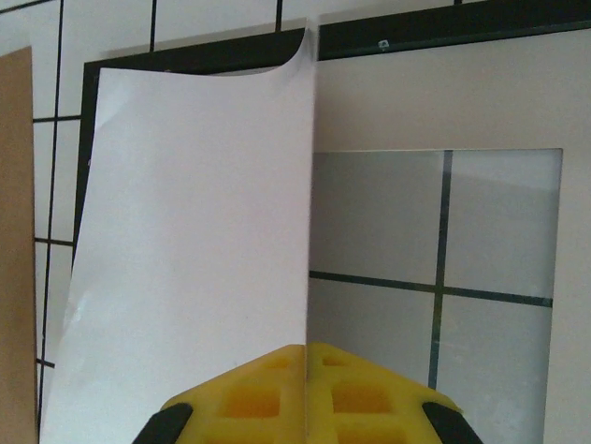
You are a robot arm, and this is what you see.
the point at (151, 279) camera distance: 25.2 cm
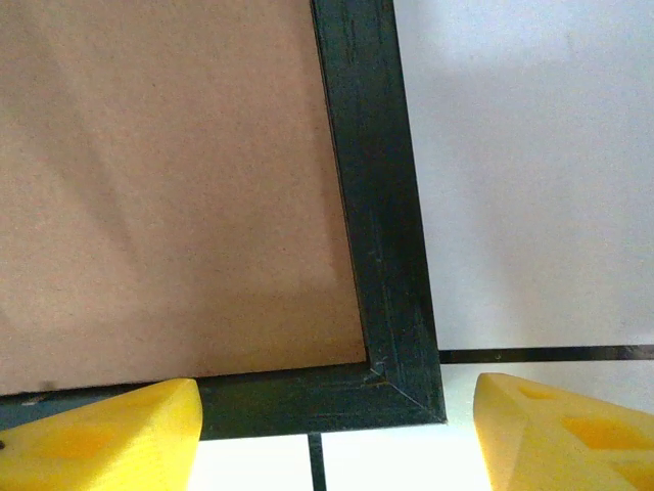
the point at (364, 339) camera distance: 10.0 cm
